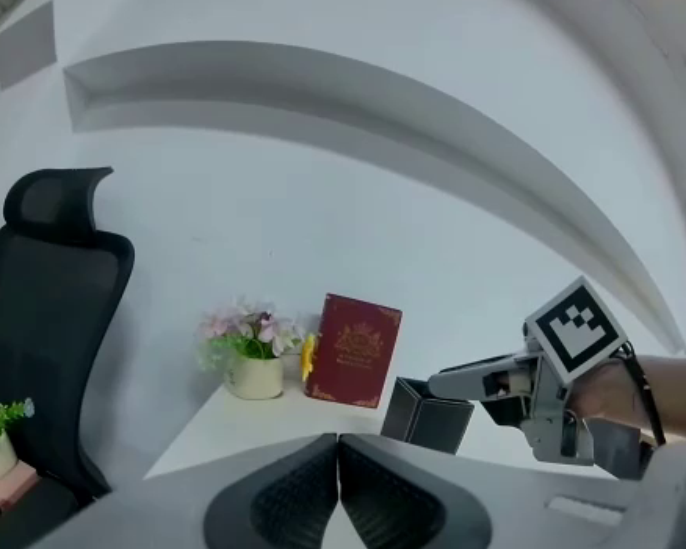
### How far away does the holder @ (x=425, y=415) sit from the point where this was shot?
25.1 centimeters

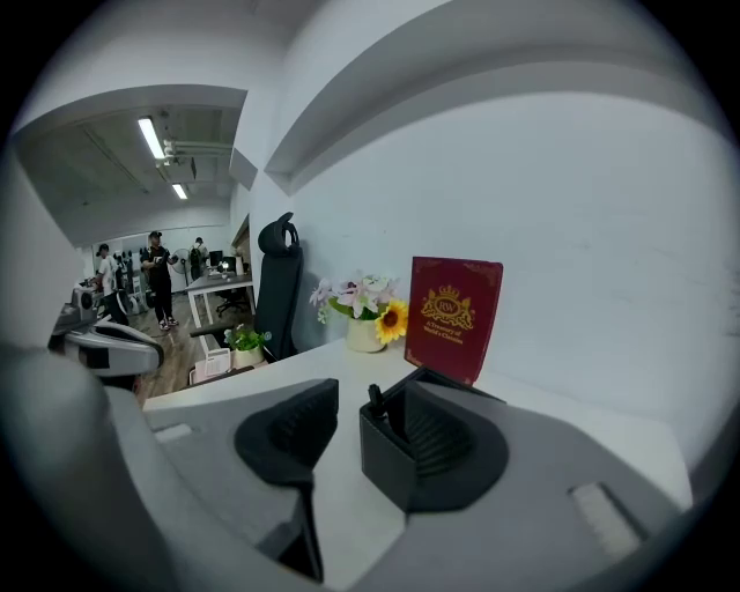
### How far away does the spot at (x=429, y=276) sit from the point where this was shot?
29.9 centimeters

